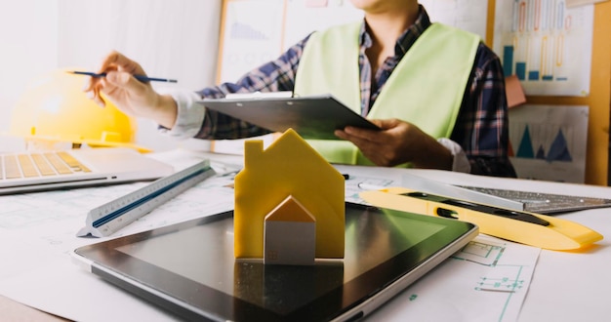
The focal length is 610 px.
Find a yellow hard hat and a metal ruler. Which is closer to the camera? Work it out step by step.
Yellow hard hat: at (69, 114), depth ~ 107.8 cm
Metal ruler: at (142, 201), depth ~ 58.6 cm
Depths: 58.6 < 107.8
Answer: metal ruler
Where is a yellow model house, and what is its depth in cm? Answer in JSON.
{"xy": [283, 184], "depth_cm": 44.9}
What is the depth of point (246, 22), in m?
1.489
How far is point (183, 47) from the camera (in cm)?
145.0
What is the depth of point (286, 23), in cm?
142.9
